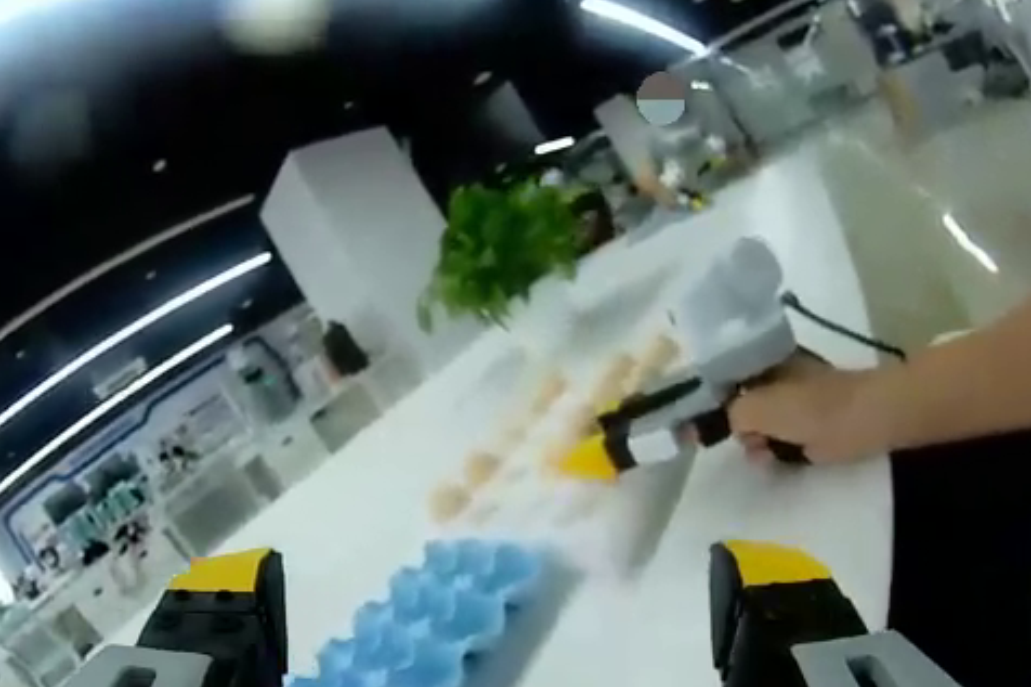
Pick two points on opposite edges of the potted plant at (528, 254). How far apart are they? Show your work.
True span ≈ 27.6 cm
Edge pixels: (438, 258), (578, 252)
Apparent span = sqrt((578 - 438)^2 + (258 - 252)^2) = 140 px
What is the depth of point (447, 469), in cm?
62.5
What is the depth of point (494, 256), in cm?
78.4
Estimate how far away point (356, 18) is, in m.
2.509
